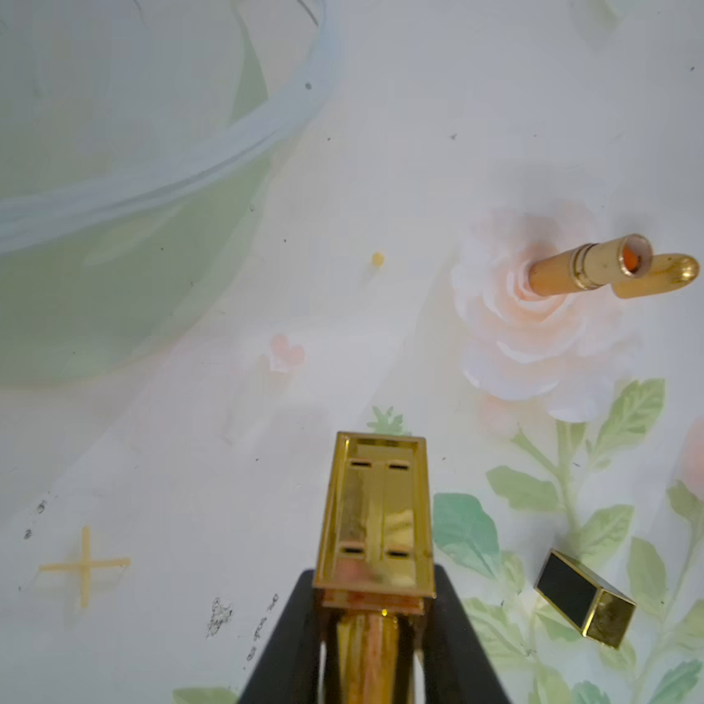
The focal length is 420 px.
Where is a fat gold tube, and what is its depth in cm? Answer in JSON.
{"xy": [616, 260], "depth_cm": 16.3}
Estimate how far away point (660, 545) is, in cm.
24.5
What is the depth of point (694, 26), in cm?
23.6
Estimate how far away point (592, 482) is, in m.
0.232
